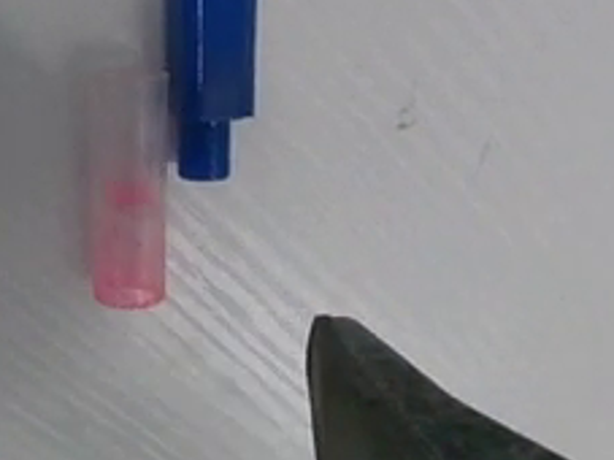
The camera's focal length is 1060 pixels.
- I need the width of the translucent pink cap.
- 0.5 inches
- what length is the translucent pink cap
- 1.7 inches
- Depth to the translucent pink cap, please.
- 6.9 inches
